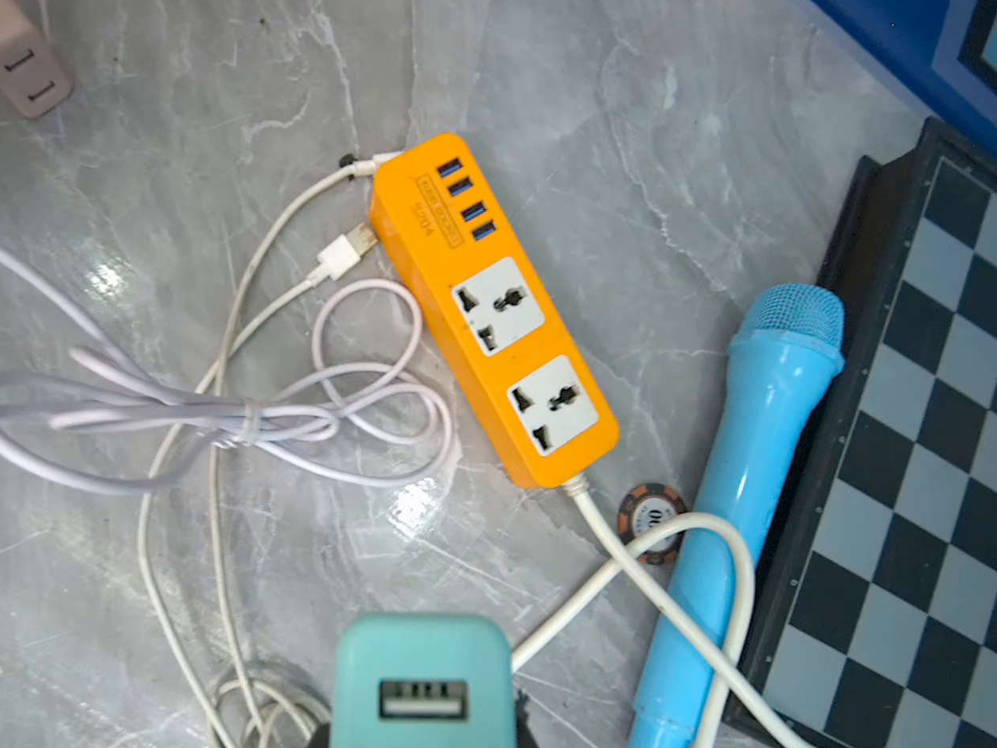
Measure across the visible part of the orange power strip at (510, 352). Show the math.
Real size: about 15.9 cm
Edges: (402, 153), (576, 474)
Size in pixels = sqrt((576 - 402)^2 + (474 - 153)^2) = 365 px
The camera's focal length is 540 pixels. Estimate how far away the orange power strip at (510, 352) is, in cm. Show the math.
Distance from the camera = focal length * real size / size in pixels = 540 * 15.9 / 365 = 23.5 cm
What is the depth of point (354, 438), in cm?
26.3
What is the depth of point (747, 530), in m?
0.26
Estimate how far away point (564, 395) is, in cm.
24.9
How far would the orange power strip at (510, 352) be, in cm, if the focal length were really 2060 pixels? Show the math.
Distance from the camera = focal length * real size / size in pixels = 2060 * 15.9 / 365 = 89.7 cm
